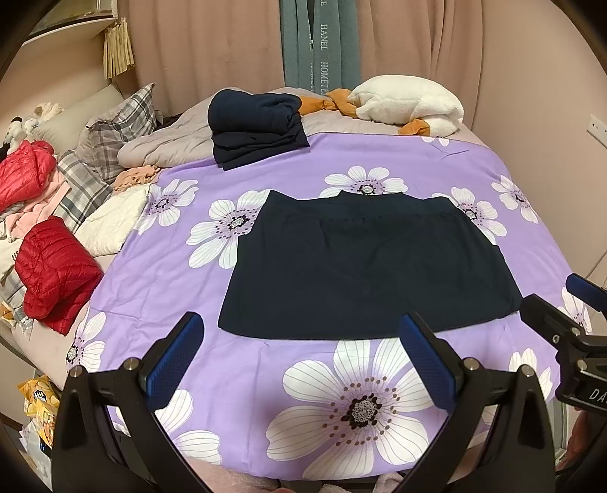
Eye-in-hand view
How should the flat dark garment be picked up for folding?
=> Grip it gently by two corners and lift slowly so it stays flat.
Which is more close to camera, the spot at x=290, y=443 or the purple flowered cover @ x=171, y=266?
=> spot at x=290, y=443
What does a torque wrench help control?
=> How tightly a bolt is fastened
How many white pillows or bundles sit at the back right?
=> One
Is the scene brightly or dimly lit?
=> Brightly lit
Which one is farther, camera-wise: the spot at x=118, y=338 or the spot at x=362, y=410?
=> spot at x=118, y=338
